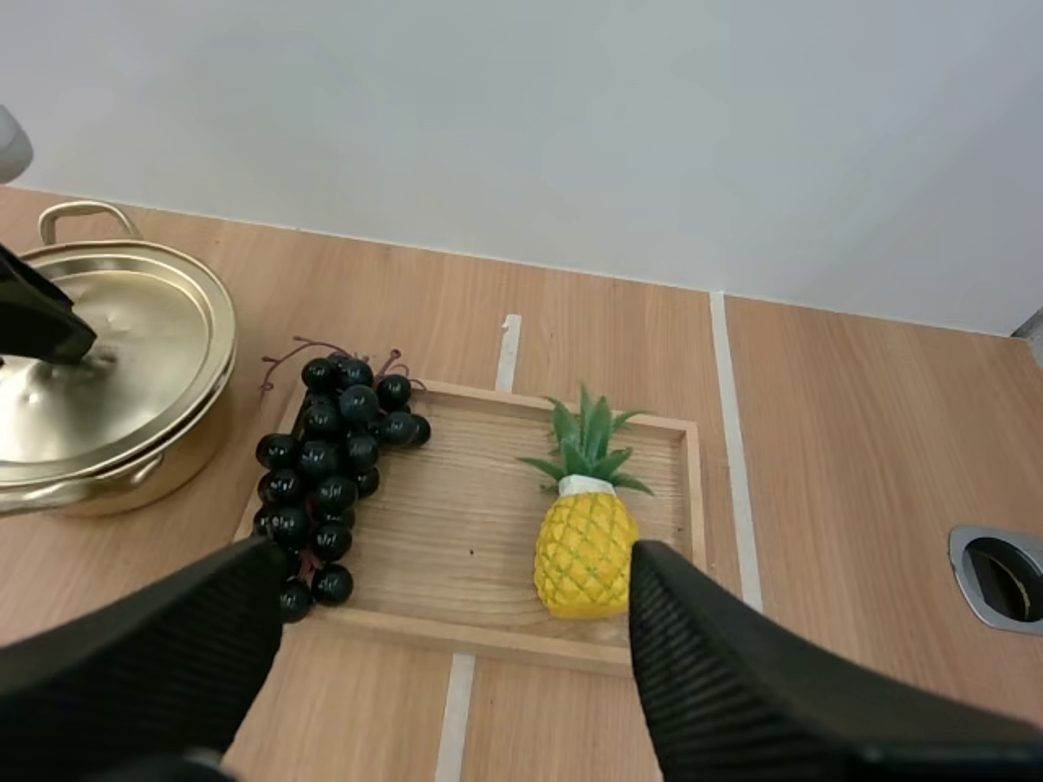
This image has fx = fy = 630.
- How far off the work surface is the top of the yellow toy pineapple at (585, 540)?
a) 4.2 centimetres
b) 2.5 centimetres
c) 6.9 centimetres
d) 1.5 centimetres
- c) 6.9 centimetres
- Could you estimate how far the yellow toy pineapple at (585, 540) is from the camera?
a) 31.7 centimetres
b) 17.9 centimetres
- a) 31.7 centimetres
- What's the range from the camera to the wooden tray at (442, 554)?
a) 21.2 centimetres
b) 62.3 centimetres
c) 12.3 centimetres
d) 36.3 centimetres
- d) 36.3 centimetres
